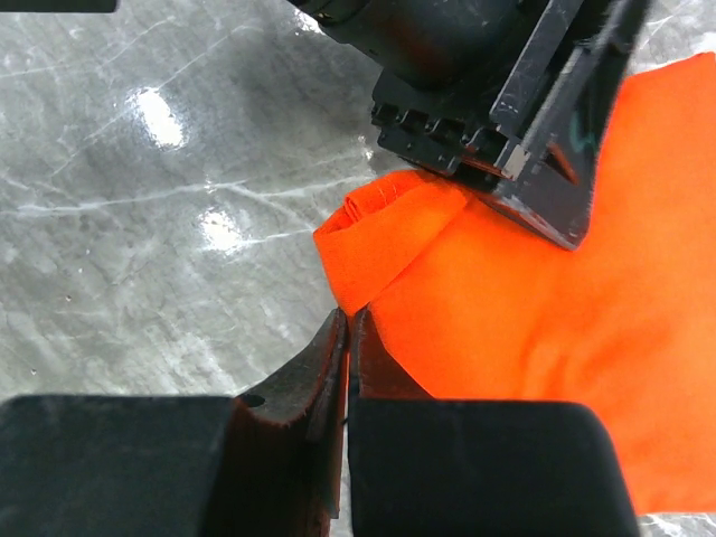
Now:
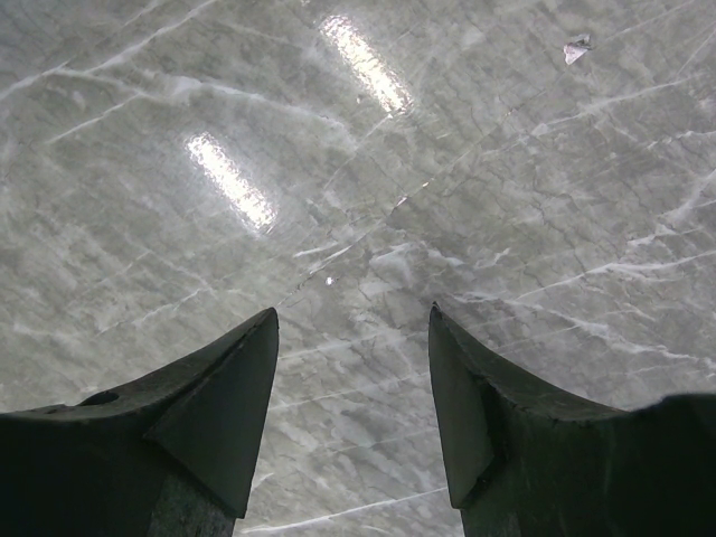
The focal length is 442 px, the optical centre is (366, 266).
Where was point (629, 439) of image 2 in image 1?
on the gripper
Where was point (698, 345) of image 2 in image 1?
out of view
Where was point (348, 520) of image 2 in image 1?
out of view
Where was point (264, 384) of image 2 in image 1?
on the gripper
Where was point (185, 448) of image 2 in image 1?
on the gripper
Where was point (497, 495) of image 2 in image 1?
on the gripper
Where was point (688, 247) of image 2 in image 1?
out of view
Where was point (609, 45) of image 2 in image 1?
out of view
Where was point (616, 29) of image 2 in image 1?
out of view
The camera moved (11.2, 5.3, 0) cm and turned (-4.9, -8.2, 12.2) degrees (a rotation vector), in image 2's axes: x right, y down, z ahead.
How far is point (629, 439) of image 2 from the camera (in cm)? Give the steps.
In image 1: it moves with the camera, so can't triangulate
Estimated depth ≈ 4.0 cm
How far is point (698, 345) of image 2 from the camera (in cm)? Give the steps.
In image 1: out of view, so can't triangulate
Estimated depth ≈ 22.7 cm
